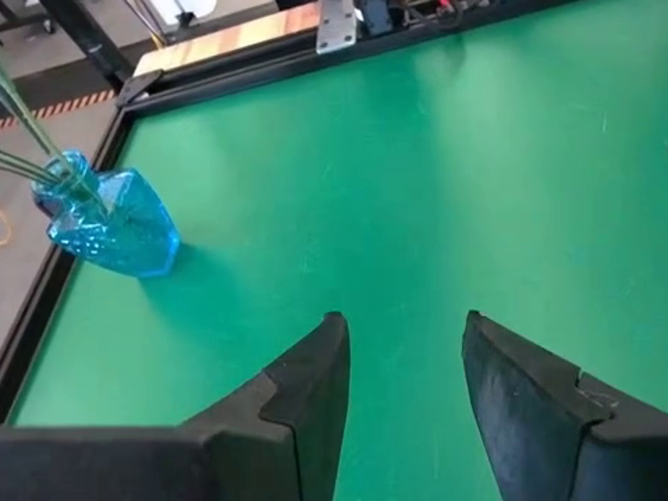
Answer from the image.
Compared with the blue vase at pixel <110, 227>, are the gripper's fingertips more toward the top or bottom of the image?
Bottom.
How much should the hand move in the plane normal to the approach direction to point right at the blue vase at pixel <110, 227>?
Left 22.1 cm; down 4.9 cm.
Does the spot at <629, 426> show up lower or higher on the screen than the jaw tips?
Lower.
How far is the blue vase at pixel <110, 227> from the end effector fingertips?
Approx. 34.1 cm.
